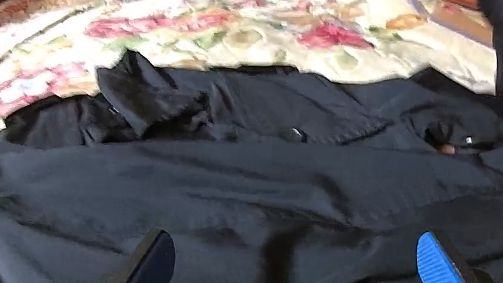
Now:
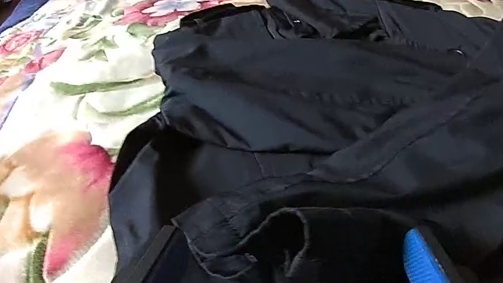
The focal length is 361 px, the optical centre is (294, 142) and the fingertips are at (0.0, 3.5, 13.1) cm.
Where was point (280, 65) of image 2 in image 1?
[61, 184]
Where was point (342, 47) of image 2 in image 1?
[126, 155]
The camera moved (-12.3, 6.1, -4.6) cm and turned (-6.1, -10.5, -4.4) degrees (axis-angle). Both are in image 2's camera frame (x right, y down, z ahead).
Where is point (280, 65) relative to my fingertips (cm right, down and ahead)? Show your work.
Match in image 1: (61, 184)
Lens distortion: too large to triangulate
Depth ≈ 30.6 cm
Right of the camera = (x − centre x) × depth ÷ focal length = (280 − 294) × 30.6 ÷ 361 = -1.2 cm
Down from the camera = (y − centre y) × depth ÷ focal length = (65 − 142) × 30.6 ÷ 361 = -6.5 cm
From the fingertips = (right, down, depth) − fingertips = (-1.2, -6.5, 30.6) − (0.0, 3.5, 13.1) = (-1.2, -10.0, 17.5) cm
Would closing now pinch that exact spot? no
